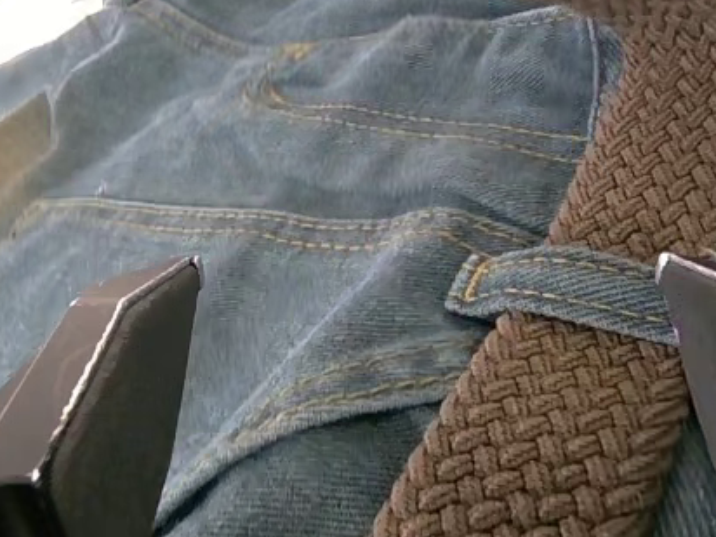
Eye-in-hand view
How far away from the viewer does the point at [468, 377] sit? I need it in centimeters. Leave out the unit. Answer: 10.3
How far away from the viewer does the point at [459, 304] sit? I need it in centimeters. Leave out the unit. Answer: 12.9
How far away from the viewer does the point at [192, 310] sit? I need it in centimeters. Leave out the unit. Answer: 9.8
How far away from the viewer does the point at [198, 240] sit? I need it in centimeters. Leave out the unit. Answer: 18.9
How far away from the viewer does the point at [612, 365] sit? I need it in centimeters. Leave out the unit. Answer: 9.9
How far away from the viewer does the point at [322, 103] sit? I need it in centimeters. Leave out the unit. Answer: 20.2
